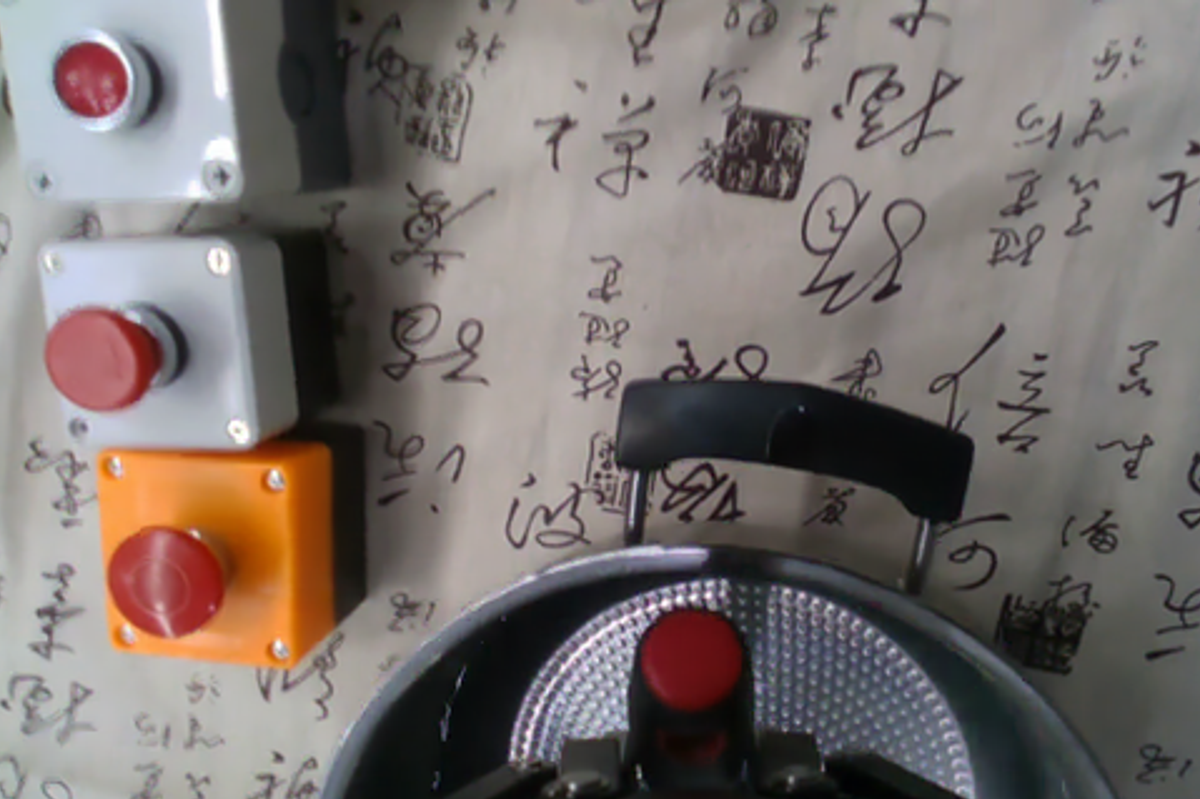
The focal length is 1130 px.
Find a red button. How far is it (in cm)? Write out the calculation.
Position in the image: (164, 572)
Endpoints: (125, 540), (207, 621)
Apparent size = √((207 − 125)² + (621 − 540)²) = 115 px
Physical size ≈ 3.8 cm
Distance from the camera = focal length × physical size / apparent size = 1130 × 3.8 / 115 = 37.3 cm
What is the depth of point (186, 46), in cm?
34.5
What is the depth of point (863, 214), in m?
0.41
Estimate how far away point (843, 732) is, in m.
0.45
